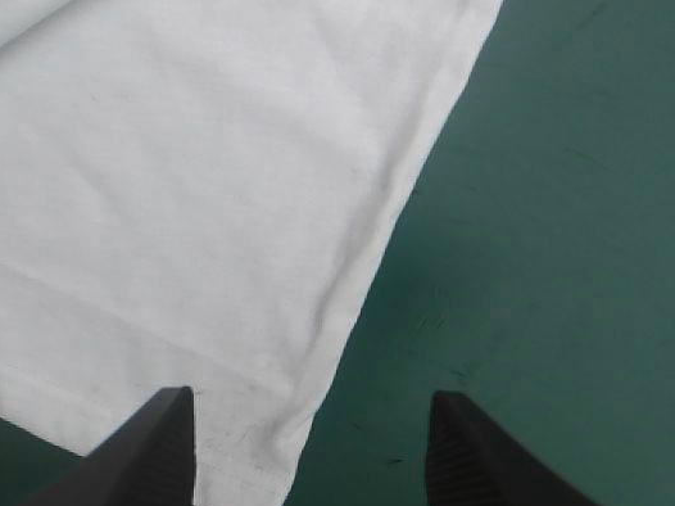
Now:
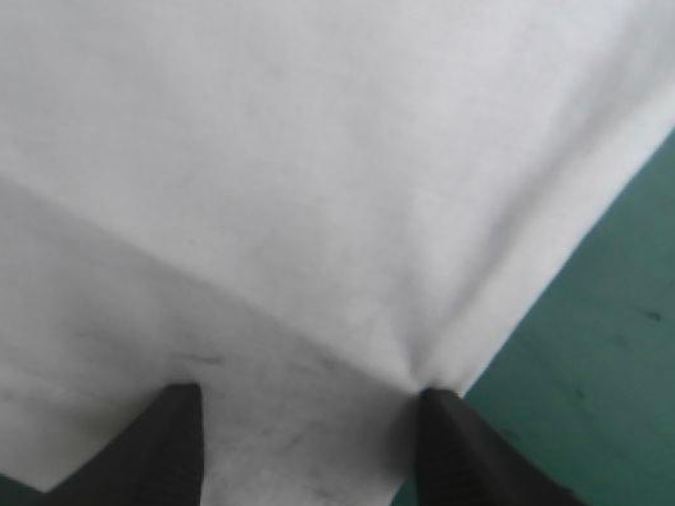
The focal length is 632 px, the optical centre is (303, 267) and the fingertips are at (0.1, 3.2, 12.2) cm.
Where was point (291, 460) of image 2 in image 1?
[241, 449]
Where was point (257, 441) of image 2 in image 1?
[223, 440]
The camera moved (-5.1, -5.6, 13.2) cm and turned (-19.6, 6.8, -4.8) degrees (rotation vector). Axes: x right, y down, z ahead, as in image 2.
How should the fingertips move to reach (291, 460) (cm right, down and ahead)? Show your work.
Same point in image 1: (241, 449)
Lens distortion: small
Corrected for the turn = (241, 449) rotated by (19.6, -6.8, 4.8) degrees = (161, 220)
Disparity in y = 220 - 460 = -240 px
Pixels from centre = 220 - 267 = -47 px
Depth = (focal length * move down - pixels from centre * move ahead) / disparity = (632 * (-5.6) - (-47) * 13.2) / (-240) = (-3539.2 - (-620.4)) / (-240) = -2918.8 / (-240) = 12.2 cm
Right of the camera = (x - centre x) * depth / focal length = (291 - 303) * 12.2 / 632 = -0.2 cm
Down from the camera = (y - centre y) * depth / focal length = (460 - 267) * 12.2 / 632 = 3.7 cm
Offset = (right, down, depth) - fingertips = (-0.2, 3.7, 12.2) - (0.1, 3.2, 12.2) = (-0.3, 0.5, 0.0) cm
Between the fingers? yes
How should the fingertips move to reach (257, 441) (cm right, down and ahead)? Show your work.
Same point in image 1: (223, 440)
Lens distortion: small
Corrected for the turn = (223, 440) rotated by (19.6, -6.8, 4.8) degrees = (143, 211)
Disparity in y = 211 - 441 = -230 px
Pixels from centre = 211 - 267 = -56 px
Depth = (focal length * move down - pixels from centre * move ahead) / disparity = (632 * (-5.6) - (-56) * 13.2) / (-230) = (-3539.2 - (-739.2)) / (-230) = -2800 / (-230) = 12.2 cm
Right of the camera = (x - centre x) * depth / focal length = (257 - 303) * 12.2 / 632 = -0.9 cm
Down from the camera = (y - centre y) * depth / focal length = (441 - 267) * 12.2 / 632 = 3.4 cm
Offset = (right, down, depth) - fingertips = (-0.9, 3.4, 12.2) - (0.1, 3.2, 12.2) = (-1.0, 0.2, 0.0) cm
Between the fingers? yes
